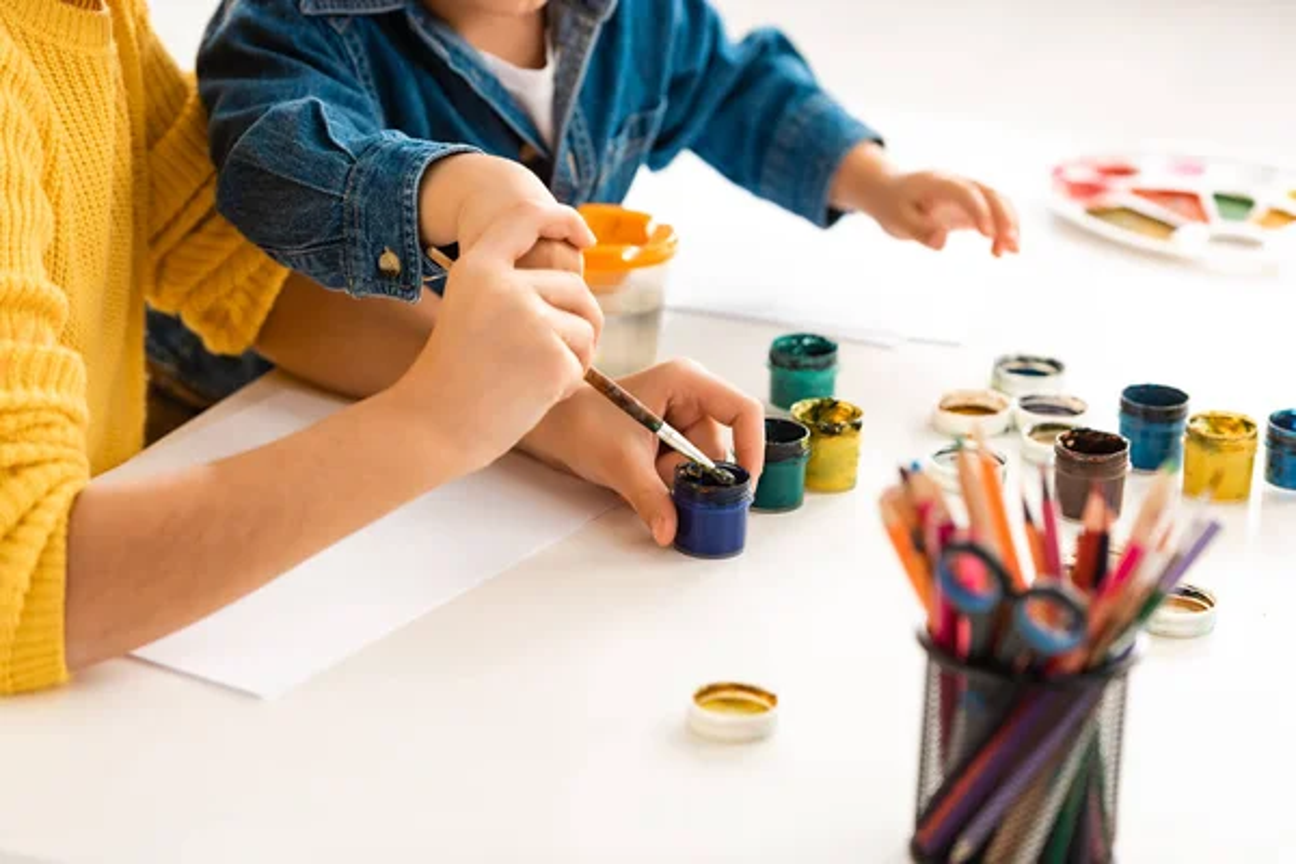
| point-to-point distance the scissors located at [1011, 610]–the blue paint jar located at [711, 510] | 304 mm. |
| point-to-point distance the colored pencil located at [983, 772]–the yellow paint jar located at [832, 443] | 353 mm. |
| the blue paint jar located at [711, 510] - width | 34 mm. |
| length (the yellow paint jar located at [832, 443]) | 45 mm. |
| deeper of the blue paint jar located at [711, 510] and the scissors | The blue paint jar. |
